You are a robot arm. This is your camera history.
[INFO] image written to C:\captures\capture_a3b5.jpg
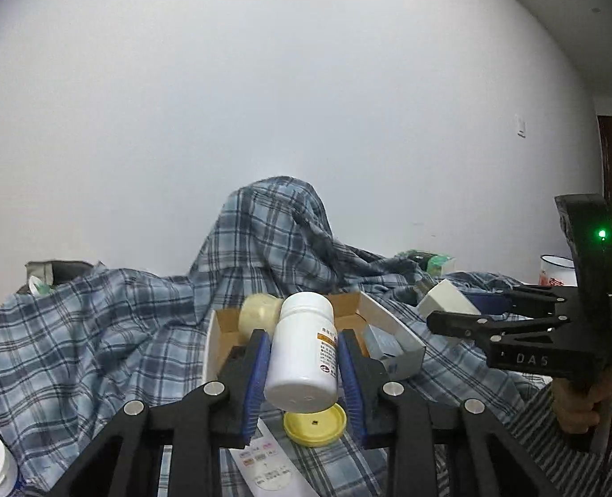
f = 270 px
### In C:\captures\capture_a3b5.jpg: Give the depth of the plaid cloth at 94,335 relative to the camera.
283 millimetres

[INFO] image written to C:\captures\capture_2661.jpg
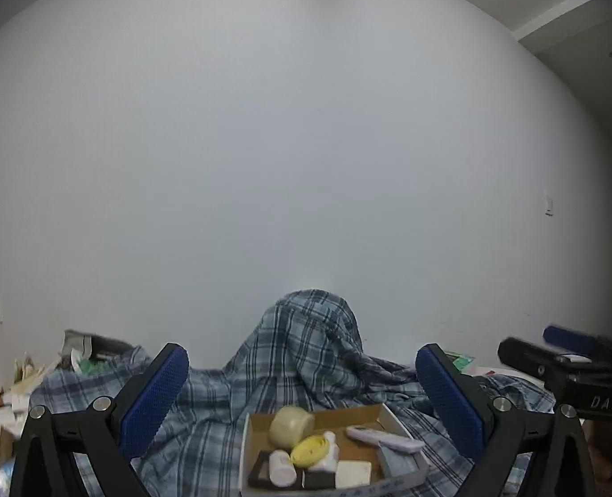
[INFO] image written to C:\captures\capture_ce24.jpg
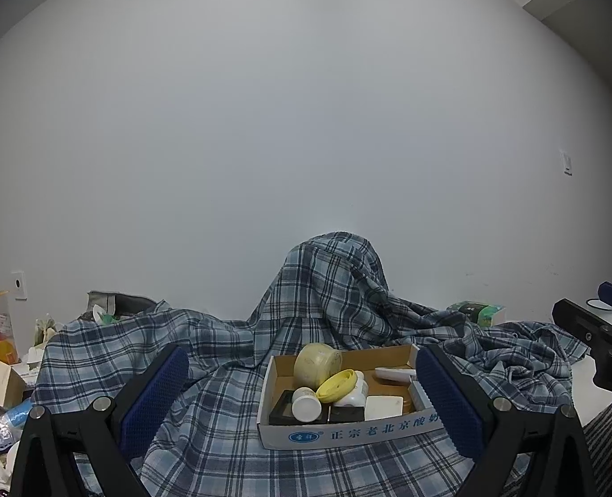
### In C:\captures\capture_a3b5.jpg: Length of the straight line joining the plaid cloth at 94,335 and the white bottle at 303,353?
351 millimetres

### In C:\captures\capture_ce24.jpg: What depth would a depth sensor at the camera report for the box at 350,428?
234 millimetres

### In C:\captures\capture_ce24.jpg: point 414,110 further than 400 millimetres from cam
yes

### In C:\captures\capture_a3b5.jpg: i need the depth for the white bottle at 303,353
106 millimetres

